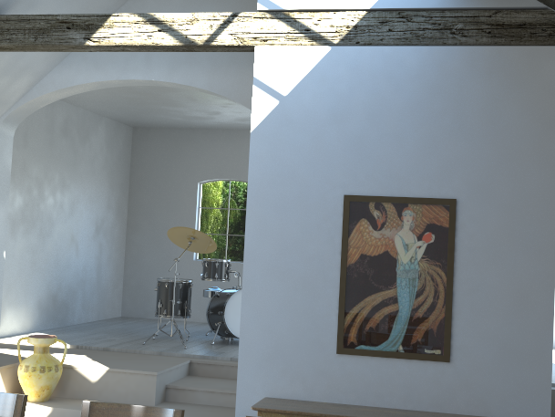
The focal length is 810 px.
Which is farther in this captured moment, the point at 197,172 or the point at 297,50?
the point at 197,172

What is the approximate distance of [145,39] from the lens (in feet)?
19.0

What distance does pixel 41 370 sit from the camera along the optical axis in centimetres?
754

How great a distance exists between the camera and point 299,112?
547 centimetres

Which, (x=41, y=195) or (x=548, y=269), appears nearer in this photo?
(x=548, y=269)

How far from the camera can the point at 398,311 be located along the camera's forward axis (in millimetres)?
5231

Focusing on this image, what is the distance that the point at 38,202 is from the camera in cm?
1012

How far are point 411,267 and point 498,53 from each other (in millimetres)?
1497

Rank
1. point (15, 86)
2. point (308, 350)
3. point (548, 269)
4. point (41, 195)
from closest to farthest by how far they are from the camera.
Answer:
point (548, 269) → point (308, 350) → point (15, 86) → point (41, 195)

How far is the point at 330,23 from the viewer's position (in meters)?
5.47

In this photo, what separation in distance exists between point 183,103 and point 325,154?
5.14 metres

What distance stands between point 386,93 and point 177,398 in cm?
405

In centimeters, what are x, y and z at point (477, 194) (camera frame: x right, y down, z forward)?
(129, -9, 516)

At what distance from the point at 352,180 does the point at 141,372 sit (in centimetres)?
344

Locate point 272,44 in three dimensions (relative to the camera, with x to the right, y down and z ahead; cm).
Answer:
(-4, -113, 557)

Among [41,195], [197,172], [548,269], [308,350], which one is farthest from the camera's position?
[197,172]

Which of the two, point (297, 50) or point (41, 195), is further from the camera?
point (41, 195)

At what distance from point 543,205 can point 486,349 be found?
978 millimetres

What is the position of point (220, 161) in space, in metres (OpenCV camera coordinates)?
(-0.87, -0.72, 12.35)

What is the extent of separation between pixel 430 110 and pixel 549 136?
0.77 meters

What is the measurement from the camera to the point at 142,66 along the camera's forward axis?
281 inches

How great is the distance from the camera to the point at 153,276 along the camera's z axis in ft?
41.0

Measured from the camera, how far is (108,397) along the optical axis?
781cm
